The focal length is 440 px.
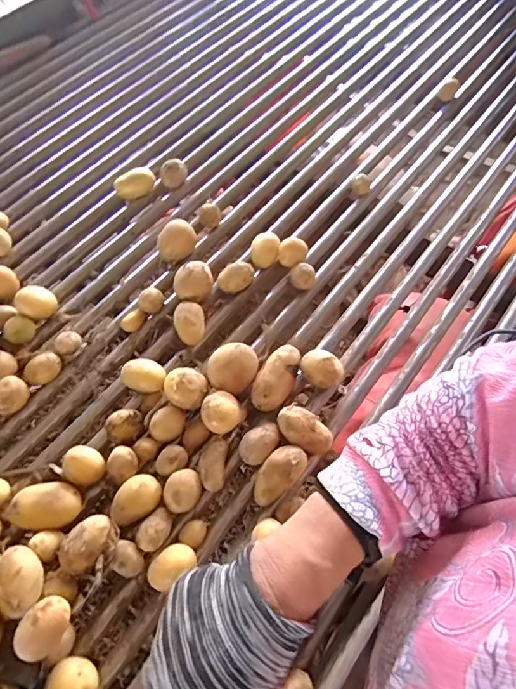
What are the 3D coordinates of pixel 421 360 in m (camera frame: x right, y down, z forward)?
(0.190, 0.019, 0.512)

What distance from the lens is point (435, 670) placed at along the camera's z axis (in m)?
0.223

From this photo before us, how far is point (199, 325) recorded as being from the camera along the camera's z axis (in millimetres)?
506

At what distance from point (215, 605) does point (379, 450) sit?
143 millimetres

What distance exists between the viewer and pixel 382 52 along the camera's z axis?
84.3 centimetres

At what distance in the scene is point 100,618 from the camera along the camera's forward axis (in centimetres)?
40.5

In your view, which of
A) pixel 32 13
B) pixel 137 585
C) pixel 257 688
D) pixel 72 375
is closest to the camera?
pixel 257 688

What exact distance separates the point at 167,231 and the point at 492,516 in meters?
0.458

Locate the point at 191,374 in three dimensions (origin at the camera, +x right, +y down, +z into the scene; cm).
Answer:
(-7.0, 3.1, 46.0)

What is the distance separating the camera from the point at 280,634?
257 millimetres

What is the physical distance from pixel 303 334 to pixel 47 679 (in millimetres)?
409

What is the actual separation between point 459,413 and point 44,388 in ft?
1.396

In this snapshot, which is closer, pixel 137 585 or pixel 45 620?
pixel 45 620

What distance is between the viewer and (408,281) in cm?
55.7

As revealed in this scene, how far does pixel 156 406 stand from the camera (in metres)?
0.474

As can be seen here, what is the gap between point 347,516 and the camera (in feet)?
0.916

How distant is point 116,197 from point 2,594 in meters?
0.490

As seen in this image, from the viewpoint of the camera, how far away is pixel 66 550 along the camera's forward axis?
1.287 ft

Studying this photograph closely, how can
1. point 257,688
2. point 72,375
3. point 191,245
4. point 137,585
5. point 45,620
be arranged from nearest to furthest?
point 257,688 → point 45,620 → point 137,585 → point 72,375 → point 191,245

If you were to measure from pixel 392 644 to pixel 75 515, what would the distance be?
0.294 meters

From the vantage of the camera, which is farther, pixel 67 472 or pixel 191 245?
pixel 191 245

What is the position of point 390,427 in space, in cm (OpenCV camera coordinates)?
(9.2, 5.8, 30.4)

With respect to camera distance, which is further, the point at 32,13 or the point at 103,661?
the point at 32,13
